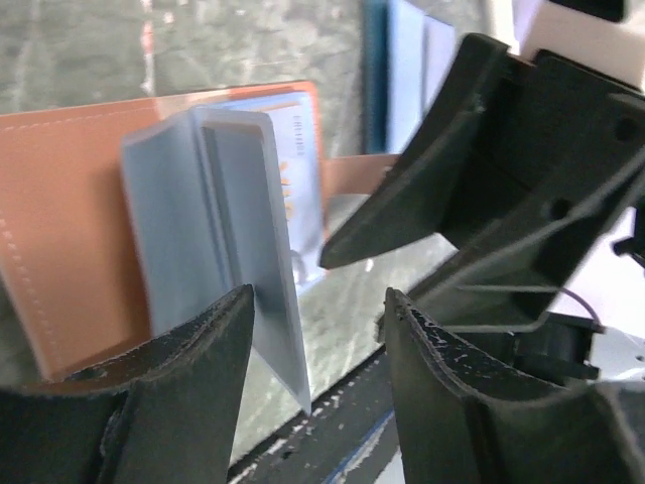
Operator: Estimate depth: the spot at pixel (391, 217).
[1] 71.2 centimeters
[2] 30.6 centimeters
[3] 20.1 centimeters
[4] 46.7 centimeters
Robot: [3] 20.1 centimeters
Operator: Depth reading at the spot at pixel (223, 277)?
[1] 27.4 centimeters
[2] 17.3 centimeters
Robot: [2] 17.3 centimeters
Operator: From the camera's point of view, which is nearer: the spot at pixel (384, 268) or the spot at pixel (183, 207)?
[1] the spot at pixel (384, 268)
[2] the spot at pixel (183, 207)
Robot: [2] the spot at pixel (183, 207)
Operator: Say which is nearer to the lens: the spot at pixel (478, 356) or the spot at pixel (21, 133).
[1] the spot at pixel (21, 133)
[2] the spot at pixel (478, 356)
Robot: [2] the spot at pixel (478, 356)
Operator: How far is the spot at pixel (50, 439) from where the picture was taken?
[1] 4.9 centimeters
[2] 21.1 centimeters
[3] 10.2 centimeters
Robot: [1] 4.9 centimeters
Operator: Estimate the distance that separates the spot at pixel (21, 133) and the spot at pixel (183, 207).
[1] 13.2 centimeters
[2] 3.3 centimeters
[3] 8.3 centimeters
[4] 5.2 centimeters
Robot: [4] 5.2 centimeters
